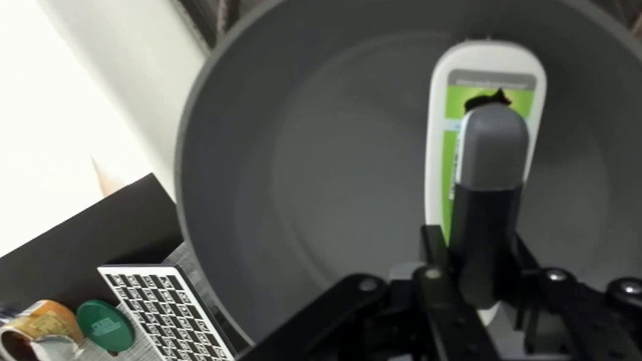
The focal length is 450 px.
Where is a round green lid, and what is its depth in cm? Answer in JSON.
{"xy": [105, 326], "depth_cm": 64.7}
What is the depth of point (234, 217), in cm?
21.3
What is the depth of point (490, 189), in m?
0.13
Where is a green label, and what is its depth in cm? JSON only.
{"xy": [470, 84], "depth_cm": 14.9}
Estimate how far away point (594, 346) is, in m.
0.09
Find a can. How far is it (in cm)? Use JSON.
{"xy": [40, 335], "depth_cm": 61.5}
